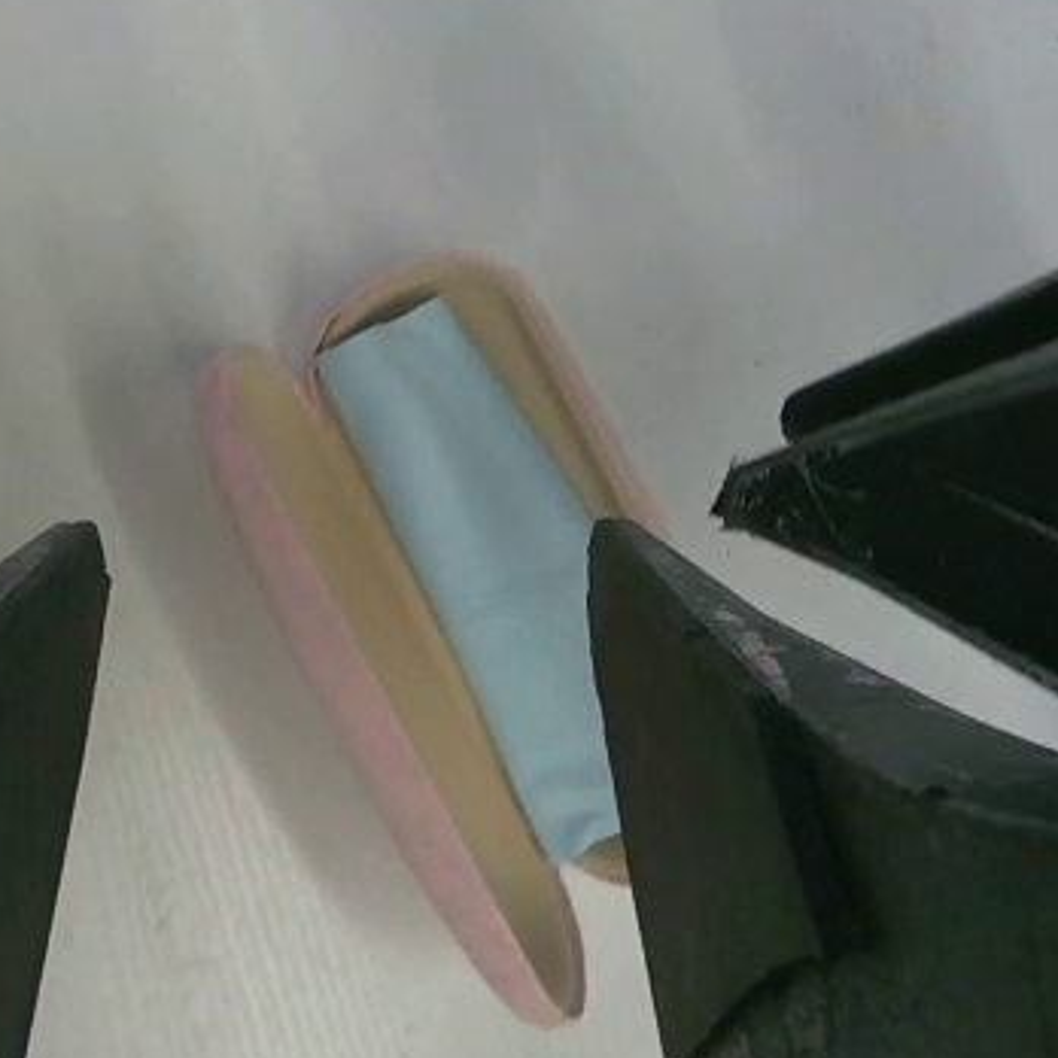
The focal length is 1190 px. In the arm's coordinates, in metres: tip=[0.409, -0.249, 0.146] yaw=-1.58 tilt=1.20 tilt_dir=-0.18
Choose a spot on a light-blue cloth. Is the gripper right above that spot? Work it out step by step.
Light-blue cloth: pixel (494, 524)
Where the gripper would land: (113, 631)
Offset right in the image ≈ 0.083 m
Offset up in the image ≈ 0.025 m
Image right, in the arm's axes = (cos(yaw), sin(yaw)) = (cos(-1.58), sin(-1.58)) = (-0.009, -1.000)
Image up, in the arm's axes = (-sin(yaw), cos(yaw)) = (1.000, -0.009)
Move = offset right × image right + offset up × image up = 0.083 × (-0.009, -1.000) + 0.025 × (1.000, -0.009) = (0.024, -0.083) m
Target = tip + move = (0.409, -0.249) + (0.024, -0.083) = (0.433, -0.332) m
Distance to move = √(0.024² + (-0.083)²) = 0.086 m
Lined up (within 0.02 m)? 0.086 ≥ 0.02, so no
